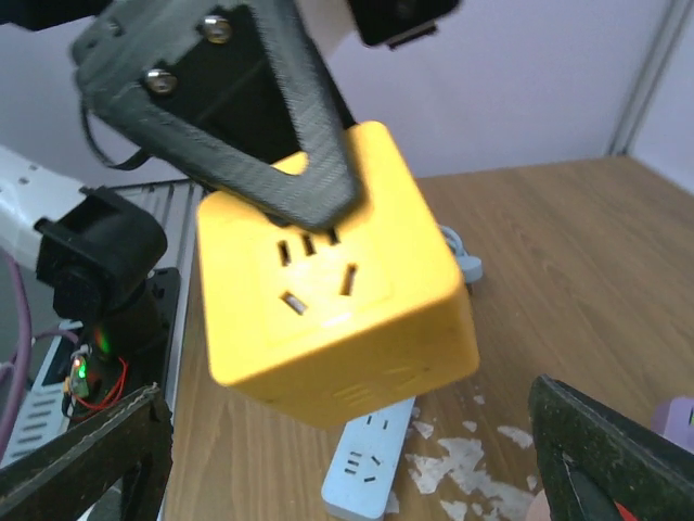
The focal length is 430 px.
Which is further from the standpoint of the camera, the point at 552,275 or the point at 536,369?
the point at 552,275

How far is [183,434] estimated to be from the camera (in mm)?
341

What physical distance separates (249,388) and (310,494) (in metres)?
0.252

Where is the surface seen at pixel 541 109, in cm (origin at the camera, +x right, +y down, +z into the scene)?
(31.1, -24.6, 67.8)

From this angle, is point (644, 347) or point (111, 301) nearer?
point (111, 301)

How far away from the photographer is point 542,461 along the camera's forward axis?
8.7 cm

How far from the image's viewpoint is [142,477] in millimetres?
85

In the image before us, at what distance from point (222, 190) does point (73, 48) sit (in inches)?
2.70

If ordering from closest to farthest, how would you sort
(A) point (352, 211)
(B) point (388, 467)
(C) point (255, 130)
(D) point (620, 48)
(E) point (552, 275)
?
(A) point (352, 211), (C) point (255, 130), (B) point (388, 467), (E) point (552, 275), (D) point (620, 48)

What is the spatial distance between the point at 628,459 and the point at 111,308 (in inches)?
13.83

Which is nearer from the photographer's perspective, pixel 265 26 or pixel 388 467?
pixel 265 26

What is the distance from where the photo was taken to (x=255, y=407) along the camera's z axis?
35.9 cm

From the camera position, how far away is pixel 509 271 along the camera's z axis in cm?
48.7

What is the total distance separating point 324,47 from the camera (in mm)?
174

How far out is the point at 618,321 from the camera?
42.6cm

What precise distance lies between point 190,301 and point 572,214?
0.502m

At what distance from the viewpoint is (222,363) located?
0.092m

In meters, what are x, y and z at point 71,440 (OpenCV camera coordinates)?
(-0.045, 0.029, 0.068)

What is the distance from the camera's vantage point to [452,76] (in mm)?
617

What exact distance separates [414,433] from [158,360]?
0.782ft

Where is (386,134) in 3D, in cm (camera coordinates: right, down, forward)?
(1.0, -3.4, 11.3)

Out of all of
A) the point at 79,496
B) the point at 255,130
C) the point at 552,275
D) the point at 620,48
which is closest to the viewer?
the point at 79,496

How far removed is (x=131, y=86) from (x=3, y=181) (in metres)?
0.266
